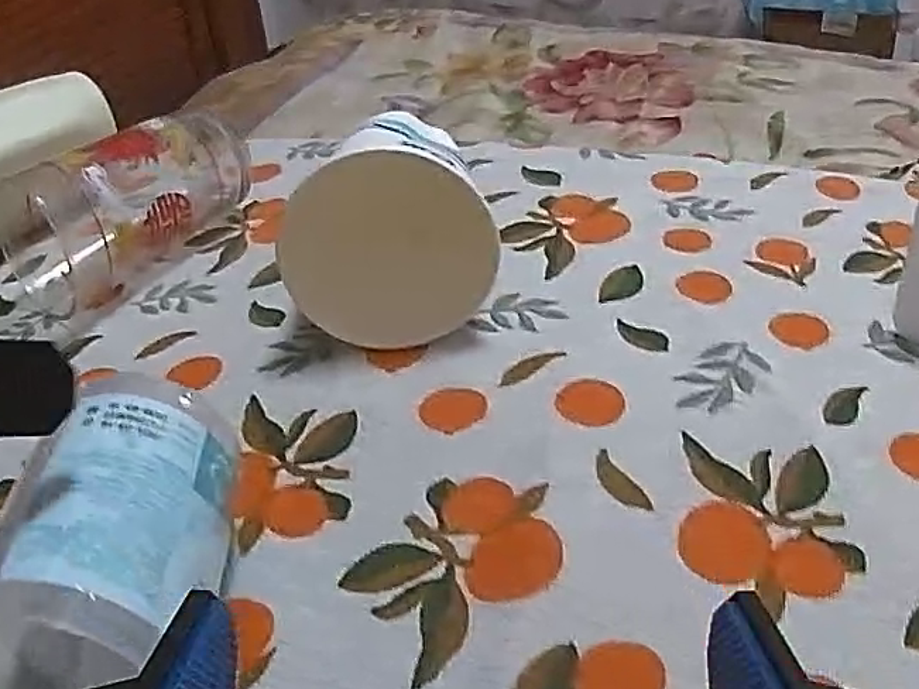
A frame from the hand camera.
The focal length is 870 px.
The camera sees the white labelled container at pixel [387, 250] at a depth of 27.2 centimeters.
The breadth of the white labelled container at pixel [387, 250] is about 7.1 centimeters.
